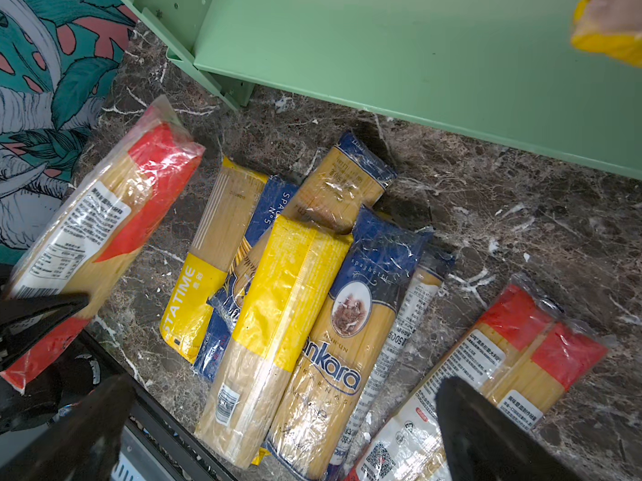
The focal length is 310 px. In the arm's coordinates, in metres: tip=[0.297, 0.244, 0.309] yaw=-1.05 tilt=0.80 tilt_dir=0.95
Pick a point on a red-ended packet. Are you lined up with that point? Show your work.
Red-ended packet: pixel (77, 259)
Going straight down, the gripper lands at: (372, 328)
Gap right in the image ≈ -0.233 m
Gap up in the image ≈ 0.061 m
Image right, in the arm's axes = (cos(yaw), sin(yaw)) = (cos(-1.05), sin(-1.05)) = (0.498, -0.867)
Image up, in the arm's axes = (-sin(yaw), cos(yaw)) = (0.867, 0.498)
Move = gap right × image right + gap up × image up = -0.233 × (0.498, -0.867) + 0.061 × (0.867, 0.498) = (-0.063, 0.232) m
Target = tip + move = (0.297, 0.244) + (-0.063, 0.232) = (0.234, 0.476) m
Distance to move = √((-0.063)² + 0.232²) = 0.240 m
Lined up (within 0.02 m)? 0.240 ≥ 0.02, so no
